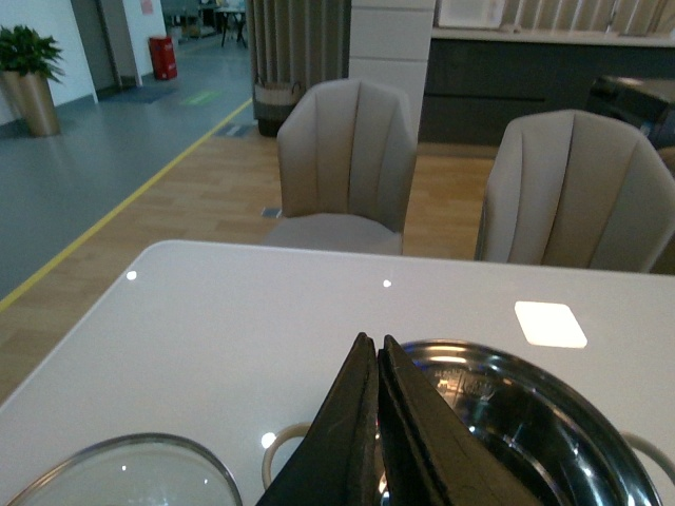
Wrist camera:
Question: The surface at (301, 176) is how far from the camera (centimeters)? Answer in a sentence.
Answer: The surface at (301, 176) sits about 149.5 cm away.

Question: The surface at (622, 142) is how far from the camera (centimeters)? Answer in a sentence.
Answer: The surface at (622, 142) sits about 108.4 cm away.

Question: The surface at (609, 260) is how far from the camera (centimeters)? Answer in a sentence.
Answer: The surface at (609, 260) sits about 116.6 cm away.

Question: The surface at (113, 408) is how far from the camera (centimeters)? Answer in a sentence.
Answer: The surface at (113, 408) sits about 50.1 cm away.

